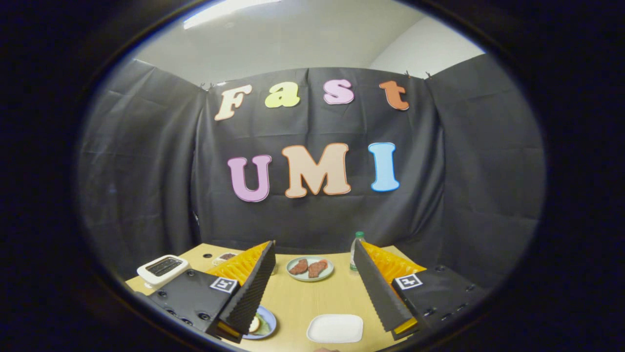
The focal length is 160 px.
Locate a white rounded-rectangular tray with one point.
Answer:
[335,328]

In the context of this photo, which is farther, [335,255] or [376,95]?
[376,95]

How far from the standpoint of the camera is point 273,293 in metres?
0.414

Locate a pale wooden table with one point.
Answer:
(312, 303)

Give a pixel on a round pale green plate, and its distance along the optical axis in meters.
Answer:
[310,269], 0.580 meters

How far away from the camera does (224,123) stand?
888 millimetres

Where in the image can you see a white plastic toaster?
(162,269)

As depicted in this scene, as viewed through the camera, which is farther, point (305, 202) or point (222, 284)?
point (305, 202)

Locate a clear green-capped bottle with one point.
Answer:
[353,266]

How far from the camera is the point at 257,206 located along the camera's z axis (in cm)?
88.0

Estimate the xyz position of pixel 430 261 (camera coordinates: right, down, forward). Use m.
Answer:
(0.844, 0.678, 0.818)

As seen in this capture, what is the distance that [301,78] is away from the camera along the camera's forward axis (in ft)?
2.900

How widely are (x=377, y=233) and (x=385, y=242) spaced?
8.9cm

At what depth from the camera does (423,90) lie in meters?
0.822

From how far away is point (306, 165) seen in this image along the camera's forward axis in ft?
2.837

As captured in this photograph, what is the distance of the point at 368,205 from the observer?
85.6 centimetres

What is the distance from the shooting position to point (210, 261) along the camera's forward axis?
549 mm

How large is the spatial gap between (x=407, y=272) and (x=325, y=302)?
1.587 ft

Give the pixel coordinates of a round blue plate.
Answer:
(271, 323)

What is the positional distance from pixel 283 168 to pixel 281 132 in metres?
0.250

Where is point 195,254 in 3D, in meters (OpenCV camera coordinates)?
(-0.643, 0.438, 0.577)

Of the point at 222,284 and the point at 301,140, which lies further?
the point at 301,140

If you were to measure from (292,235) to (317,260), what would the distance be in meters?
0.263
